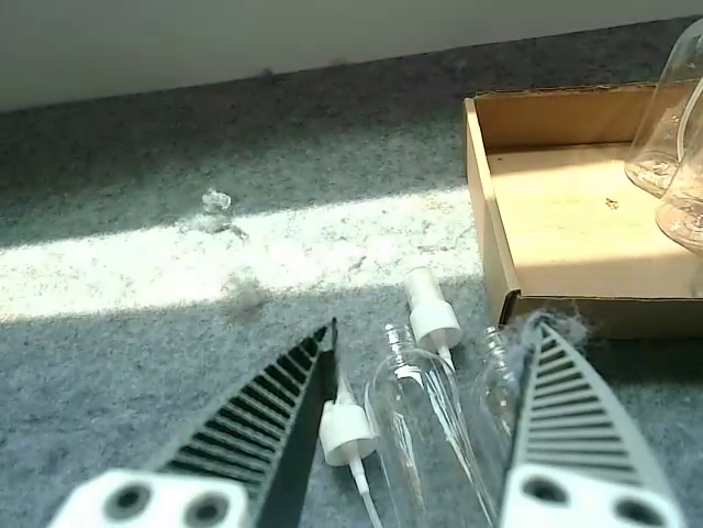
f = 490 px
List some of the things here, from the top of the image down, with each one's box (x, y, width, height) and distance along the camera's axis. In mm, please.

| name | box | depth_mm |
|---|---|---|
| clear plastic bottle | [625, 19, 78, 178] | 271 |
| cardboard box | [465, 85, 238, 253] | 287 |
| clear plastic bottle | [656, 128, 47, 127] | 285 |
| white spray pump | [404, 267, 57, 103] | 233 |
| clear plastic bottle | [365, 324, 129, 204] | 226 |
| clear plastic bottle | [468, 327, 54, 183] | 227 |
| white spray pump | [319, 374, 63, 154] | 202 |

